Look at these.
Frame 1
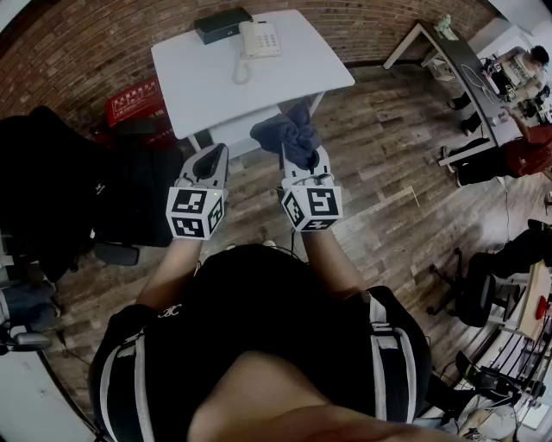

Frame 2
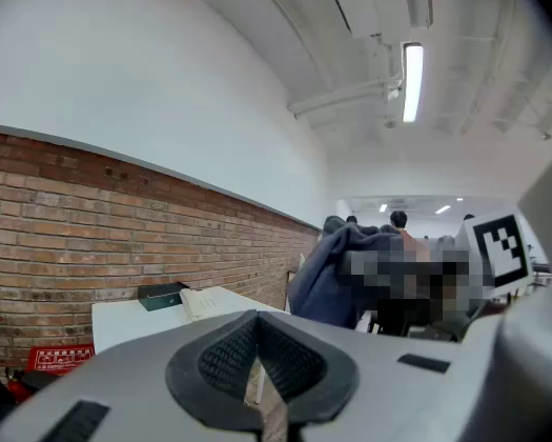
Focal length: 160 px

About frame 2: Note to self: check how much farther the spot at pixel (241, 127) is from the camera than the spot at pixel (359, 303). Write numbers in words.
ninety-five centimetres
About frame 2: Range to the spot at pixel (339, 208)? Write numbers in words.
three hundred forty-six centimetres
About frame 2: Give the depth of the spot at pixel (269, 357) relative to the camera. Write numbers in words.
eight centimetres
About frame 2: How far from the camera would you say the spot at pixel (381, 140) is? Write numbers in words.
two hundred eighty-four centimetres
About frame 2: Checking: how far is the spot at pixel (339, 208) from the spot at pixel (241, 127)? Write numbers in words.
two hundred ninety-one centimetres
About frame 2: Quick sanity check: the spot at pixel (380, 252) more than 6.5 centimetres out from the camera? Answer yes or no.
yes
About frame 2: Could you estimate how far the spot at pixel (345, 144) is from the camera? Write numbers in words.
three hundred fifteen centimetres
